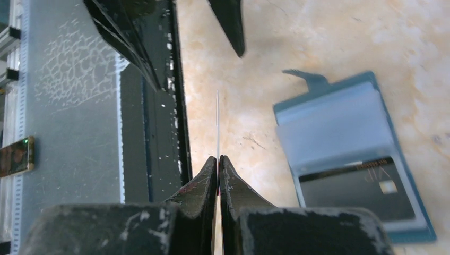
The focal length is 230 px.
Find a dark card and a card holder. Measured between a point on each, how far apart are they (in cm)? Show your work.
Dark card: at (363, 185), depth ≈ 20.9 cm
Card holder: at (351, 172), depth ≈ 21.6 cm
Gap across the image ≈ 1.4 cm
Depth gap = 21.6 - 20.9 = 0.7 cm
Distance = sqrt(gap across the image^2 + depth gap^2) = sqrt(1.4^2 + 0.7^2) = 1.6 cm
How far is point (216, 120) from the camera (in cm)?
30.9
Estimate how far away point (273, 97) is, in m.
0.27
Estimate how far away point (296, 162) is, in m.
0.24
